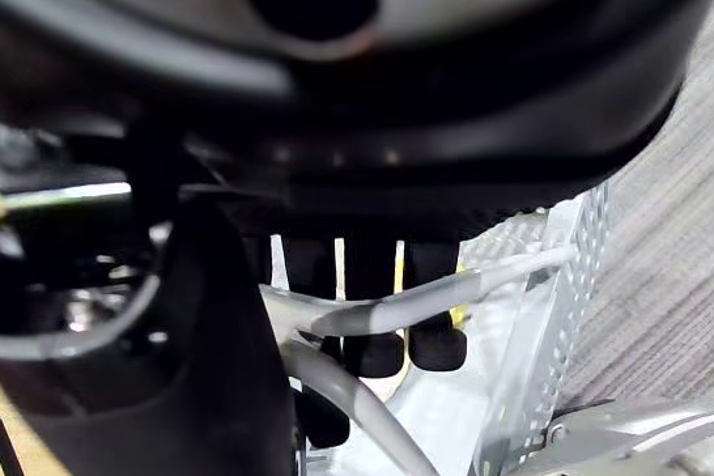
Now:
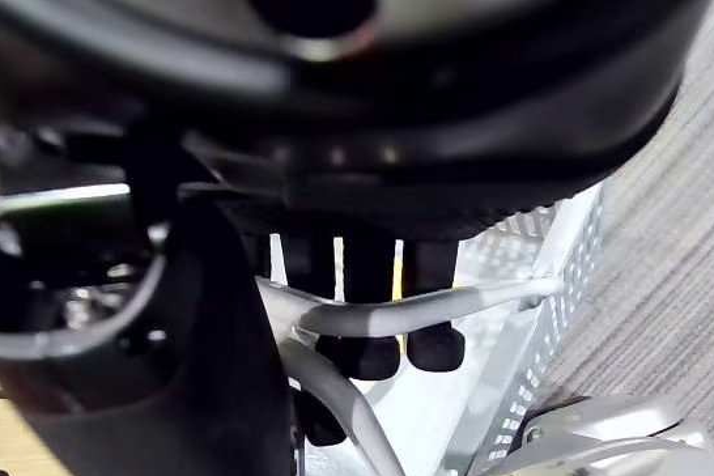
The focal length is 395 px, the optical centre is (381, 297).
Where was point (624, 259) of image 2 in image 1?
[656, 264]
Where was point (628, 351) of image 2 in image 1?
[656, 357]
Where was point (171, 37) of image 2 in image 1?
on the gripper
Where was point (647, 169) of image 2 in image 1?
[685, 176]
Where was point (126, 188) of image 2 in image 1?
on the gripper
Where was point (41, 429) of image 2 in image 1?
on the gripper
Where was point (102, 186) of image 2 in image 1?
moved
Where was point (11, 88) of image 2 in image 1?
on the gripper
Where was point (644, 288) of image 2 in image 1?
[675, 294]
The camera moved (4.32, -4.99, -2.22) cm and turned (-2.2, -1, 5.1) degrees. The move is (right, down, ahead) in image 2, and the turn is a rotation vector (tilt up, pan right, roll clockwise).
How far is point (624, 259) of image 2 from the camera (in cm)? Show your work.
Same point in image 1: (656, 264)
Lens distortion: small
Corrected for the turn = (656, 264) rotated by (2.2, 1, -5.1) degrees = (663, 223)
Disparity in x = 663 - 624 = 39 px
Pixels from centre = 663 - 381 = 282 px
Depth = (focal length * move right - pixels from centre * move ahead) / disparity = (395 * 4.32 - 282 * (-2.22)) / 39 = (1706.4 - (-626.04)) / 39 = 2332.44 / 39 = 59.8 cm
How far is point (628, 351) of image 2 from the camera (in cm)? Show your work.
Same point in image 1: (656, 357)
Lens distortion: small
Corrected for the turn = (656, 357) rotated by (2.2, 1, -5.1) degrees = (669, 317)
Disparity in x = 669 - 628 = 41 px
Pixels from centre = 669 - 381 = 288 px
Depth = (focal length * move right - pixels from centre * move ahead) / disparity = (395 * 4.32 - 288 * (-2.22)) / 41 = (1706.4 - (-639.36)) / 41 = 2345.76 / 41 = 57.2 cm
